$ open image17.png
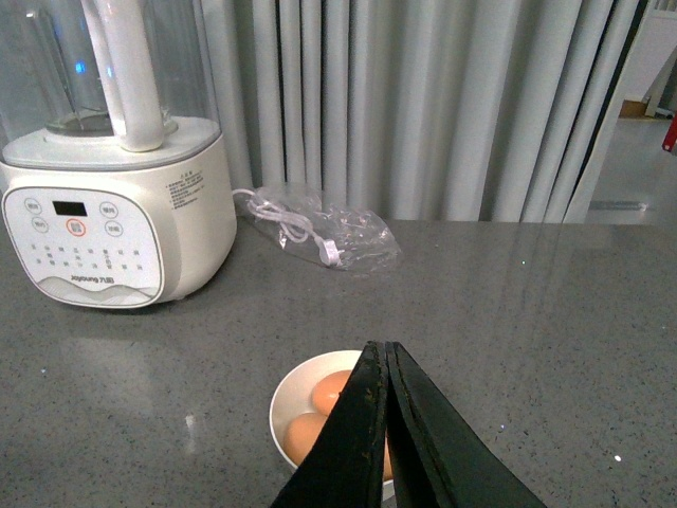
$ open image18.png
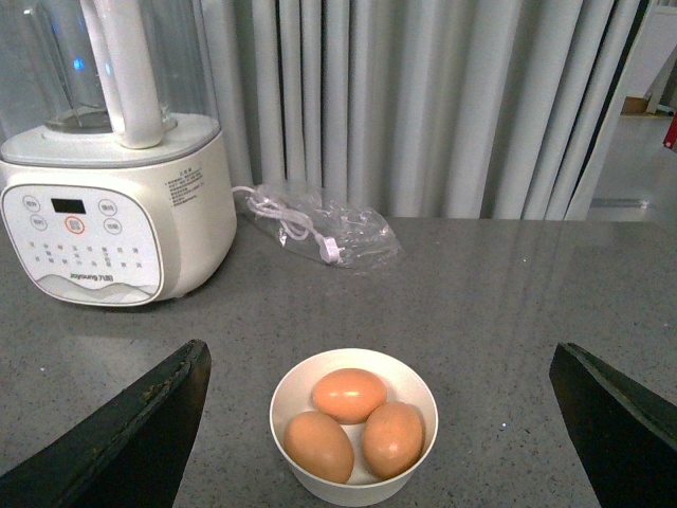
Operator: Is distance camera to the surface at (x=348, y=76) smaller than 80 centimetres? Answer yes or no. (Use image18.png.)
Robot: Yes.
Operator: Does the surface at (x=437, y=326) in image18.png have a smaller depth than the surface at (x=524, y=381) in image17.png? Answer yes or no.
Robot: No.
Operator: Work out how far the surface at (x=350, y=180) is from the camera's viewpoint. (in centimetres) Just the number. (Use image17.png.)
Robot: 67.3
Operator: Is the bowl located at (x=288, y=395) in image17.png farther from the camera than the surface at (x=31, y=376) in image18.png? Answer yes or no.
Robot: No.
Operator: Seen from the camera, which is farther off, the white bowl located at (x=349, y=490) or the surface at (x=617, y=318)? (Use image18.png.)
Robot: surface at (x=617, y=318)
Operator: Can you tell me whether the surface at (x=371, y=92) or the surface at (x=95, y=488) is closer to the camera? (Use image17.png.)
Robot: surface at (x=95, y=488)
